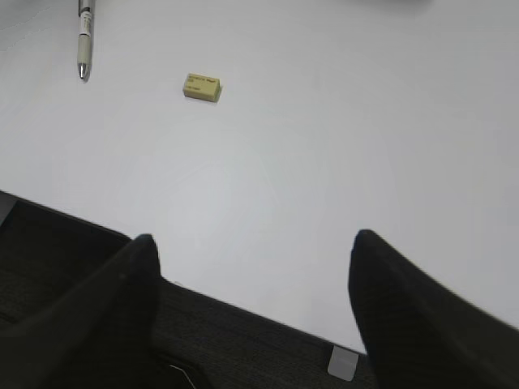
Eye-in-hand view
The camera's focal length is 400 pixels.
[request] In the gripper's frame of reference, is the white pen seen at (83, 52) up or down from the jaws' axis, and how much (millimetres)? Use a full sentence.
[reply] In the eye-in-hand camera, the up/down gap between the gripper's aim and the white pen seen at (83, 52) is 23 mm up.
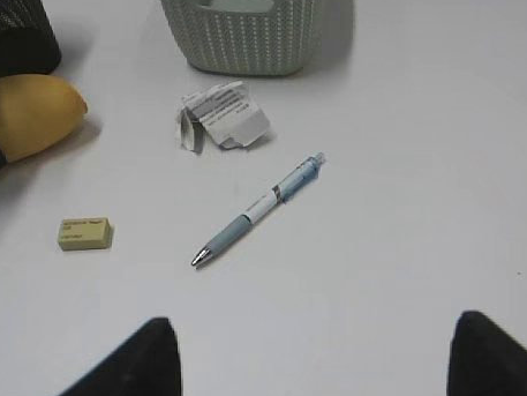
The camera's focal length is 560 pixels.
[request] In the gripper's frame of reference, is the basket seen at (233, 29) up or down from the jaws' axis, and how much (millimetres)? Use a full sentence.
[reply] In the eye-in-hand camera, the up/down gap between the gripper's aim and the basket seen at (233, 29) is 37 mm up.
